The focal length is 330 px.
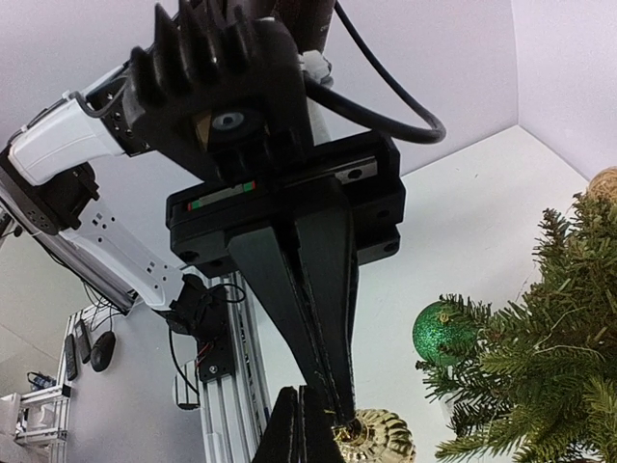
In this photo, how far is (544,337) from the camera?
0.475 ft

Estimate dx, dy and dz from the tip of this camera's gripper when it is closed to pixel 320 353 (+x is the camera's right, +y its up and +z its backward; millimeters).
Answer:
(7, 11, -13)

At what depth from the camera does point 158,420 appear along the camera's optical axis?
0.507 meters

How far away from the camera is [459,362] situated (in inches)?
8.81

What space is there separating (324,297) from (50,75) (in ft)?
1.874

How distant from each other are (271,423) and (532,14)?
2.378ft

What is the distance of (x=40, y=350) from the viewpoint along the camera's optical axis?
1358 millimetres

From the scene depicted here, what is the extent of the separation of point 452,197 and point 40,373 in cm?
230.6

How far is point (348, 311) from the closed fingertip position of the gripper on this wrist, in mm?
36

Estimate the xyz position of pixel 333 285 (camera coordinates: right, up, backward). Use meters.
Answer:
(0.011, -0.018, -0.109)

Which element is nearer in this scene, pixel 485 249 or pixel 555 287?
pixel 555 287

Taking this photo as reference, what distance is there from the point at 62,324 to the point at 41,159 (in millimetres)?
1460

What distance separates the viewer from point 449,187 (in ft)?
2.006

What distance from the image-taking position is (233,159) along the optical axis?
0.086 m

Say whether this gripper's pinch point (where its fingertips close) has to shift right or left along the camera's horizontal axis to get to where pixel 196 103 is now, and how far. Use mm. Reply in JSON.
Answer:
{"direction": "left", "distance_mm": 19}

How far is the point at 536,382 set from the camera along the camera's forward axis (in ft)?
0.430

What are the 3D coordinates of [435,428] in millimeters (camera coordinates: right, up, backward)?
(175, -256, -358)

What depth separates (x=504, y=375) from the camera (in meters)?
0.158

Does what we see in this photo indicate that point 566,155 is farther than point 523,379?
Yes

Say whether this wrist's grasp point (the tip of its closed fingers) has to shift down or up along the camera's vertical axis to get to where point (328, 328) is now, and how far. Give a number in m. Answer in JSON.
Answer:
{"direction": "up", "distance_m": 0.020}

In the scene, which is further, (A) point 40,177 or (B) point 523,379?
(A) point 40,177

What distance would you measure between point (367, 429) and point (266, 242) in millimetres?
78

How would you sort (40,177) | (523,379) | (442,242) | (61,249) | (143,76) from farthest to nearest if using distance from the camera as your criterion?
1. (61,249)
2. (442,242)
3. (40,177)
4. (523,379)
5. (143,76)

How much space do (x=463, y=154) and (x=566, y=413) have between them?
25.17 inches

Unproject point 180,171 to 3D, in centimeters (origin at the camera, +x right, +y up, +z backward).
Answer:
(-22.3, 11.3, -58.1)

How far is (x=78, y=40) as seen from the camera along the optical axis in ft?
1.218

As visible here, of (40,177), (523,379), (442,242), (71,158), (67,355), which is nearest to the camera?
(523,379)
